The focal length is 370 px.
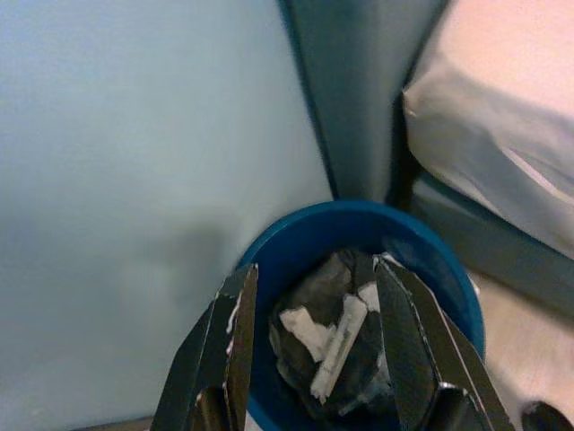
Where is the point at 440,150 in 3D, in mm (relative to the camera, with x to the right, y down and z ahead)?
(178, -76, 439)

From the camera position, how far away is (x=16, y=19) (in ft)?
0.57

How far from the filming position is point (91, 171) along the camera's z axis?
0.24 metres

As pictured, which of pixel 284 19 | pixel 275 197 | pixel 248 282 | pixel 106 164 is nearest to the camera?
pixel 248 282

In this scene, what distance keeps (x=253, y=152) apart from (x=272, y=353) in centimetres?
30.3

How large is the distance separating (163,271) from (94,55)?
0.670 feet

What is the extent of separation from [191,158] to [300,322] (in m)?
0.32

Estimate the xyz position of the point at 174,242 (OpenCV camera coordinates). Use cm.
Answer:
(-11.0, 2.7, 34.6)

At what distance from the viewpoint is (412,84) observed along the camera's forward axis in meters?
0.39

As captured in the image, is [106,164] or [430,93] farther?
[430,93]

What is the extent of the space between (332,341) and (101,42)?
450mm

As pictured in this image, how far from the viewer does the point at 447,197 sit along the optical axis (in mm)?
508

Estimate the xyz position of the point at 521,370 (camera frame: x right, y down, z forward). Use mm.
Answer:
(383, 260, 612)

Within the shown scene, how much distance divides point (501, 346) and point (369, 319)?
281 mm

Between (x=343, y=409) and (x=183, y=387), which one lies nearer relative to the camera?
(x=183, y=387)

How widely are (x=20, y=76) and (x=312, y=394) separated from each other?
0.47 metres

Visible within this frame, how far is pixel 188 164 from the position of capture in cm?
31.3

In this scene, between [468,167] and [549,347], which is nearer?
[468,167]

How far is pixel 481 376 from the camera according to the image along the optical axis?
2.75 inches

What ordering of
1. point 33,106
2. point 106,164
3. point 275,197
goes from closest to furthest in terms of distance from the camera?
point 33,106 → point 106,164 → point 275,197

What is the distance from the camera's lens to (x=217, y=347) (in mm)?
77

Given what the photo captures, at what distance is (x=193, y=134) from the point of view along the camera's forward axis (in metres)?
0.30

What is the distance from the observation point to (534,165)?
1.183 feet
